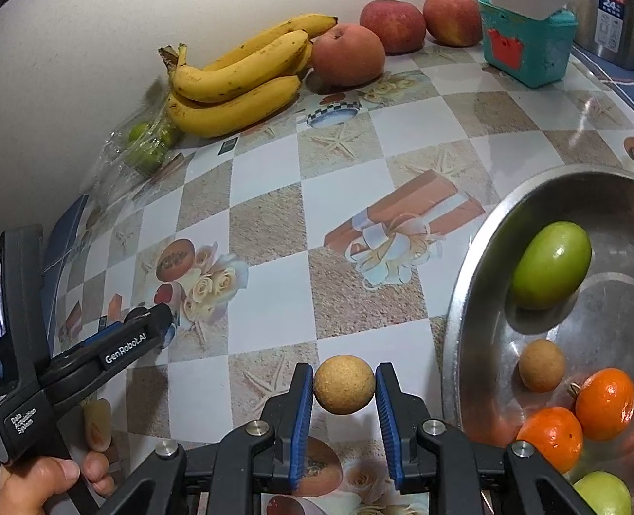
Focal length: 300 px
(1) how far away is the spot at 279,506 from the camera in this shot
Solution: around 133 mm
(2) what depth is the spot at 146,116 at
Solution: around 379 mm
(3) Along the camera's depth axis, how much farther is the spot at 123,352 than the spot at 444,396?
Solution: around 27 mm
